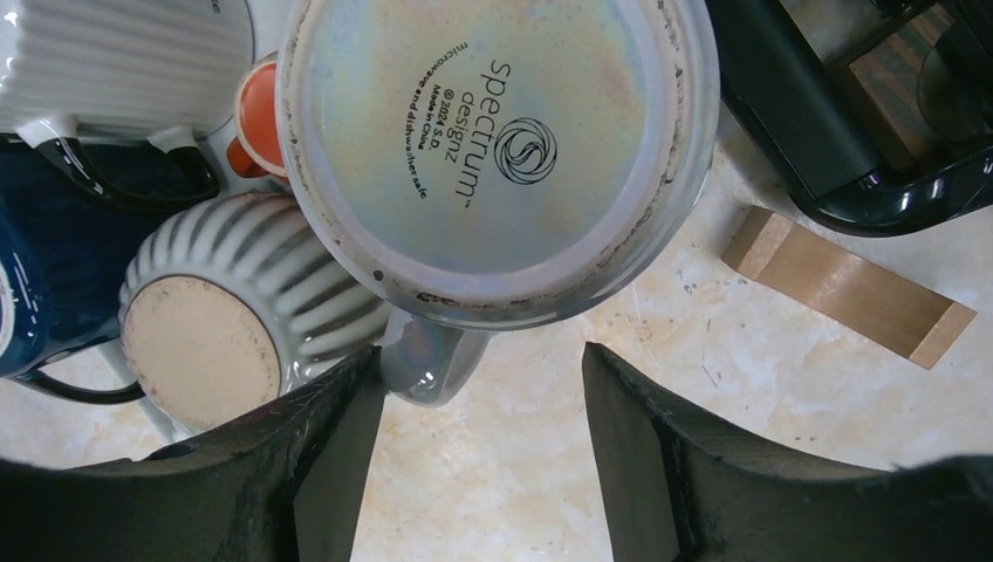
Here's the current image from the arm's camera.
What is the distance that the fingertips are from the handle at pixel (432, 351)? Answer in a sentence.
The handle at pixel (432, 351) lies roughly 2.6 cm from the fingertips.
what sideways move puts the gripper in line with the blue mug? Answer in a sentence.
Relative to the jaws, the side-to-side position of the blue mug is 14.8 cm to the left.
